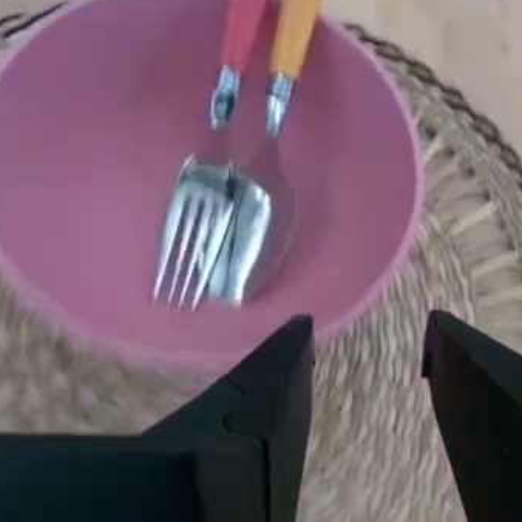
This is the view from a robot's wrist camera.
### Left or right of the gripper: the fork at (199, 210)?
left

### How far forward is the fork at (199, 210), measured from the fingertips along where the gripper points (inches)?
4.3

